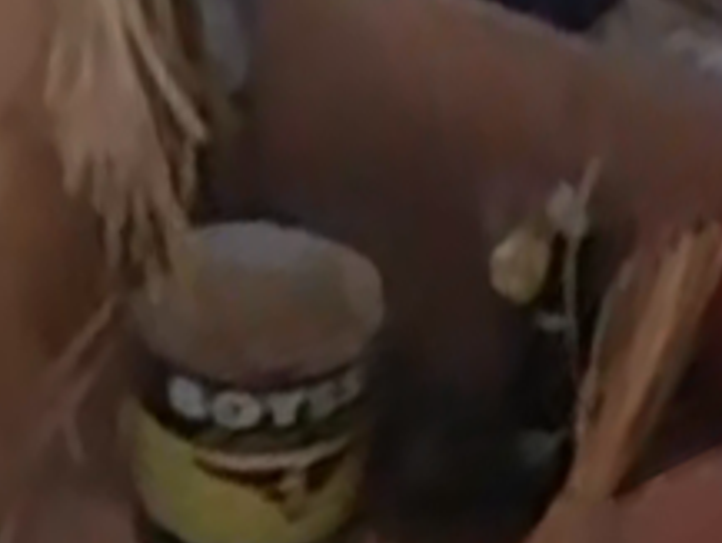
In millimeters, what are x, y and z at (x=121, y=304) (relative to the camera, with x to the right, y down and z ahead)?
(-142, 20, 1415)

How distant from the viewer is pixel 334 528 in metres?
1.434

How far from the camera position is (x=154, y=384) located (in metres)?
1.396

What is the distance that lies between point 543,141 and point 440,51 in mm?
83

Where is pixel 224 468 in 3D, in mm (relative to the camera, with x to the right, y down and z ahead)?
(-79, 114, 1381)

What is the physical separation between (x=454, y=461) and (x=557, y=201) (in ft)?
0.551

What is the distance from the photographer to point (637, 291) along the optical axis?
1428 mm

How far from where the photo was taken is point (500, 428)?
1442 millimetres

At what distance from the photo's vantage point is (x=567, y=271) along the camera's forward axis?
1.435 metres

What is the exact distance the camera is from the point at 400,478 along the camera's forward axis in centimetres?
143.2

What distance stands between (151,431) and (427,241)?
0.208m

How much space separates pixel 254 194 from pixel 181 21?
11.6 cm

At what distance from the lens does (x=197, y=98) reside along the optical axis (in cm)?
149.2

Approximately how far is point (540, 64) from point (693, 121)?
102 mm

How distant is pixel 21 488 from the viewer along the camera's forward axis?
1449 millimetres

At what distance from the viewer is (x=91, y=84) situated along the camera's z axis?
1428mm

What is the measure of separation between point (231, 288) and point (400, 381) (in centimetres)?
11.7

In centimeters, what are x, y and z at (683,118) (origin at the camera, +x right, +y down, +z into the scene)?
(19.9, -9.4, 148.1)
